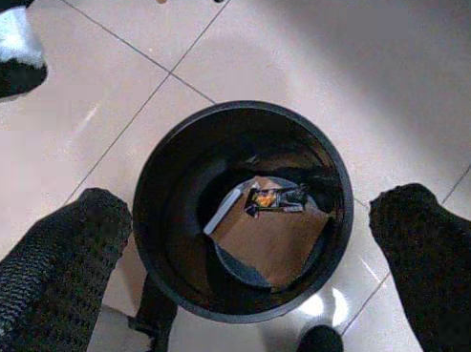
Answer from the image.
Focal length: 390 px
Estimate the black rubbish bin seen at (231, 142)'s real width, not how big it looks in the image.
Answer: 24.6 cm
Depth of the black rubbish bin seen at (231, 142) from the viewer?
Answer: 54.3 cm
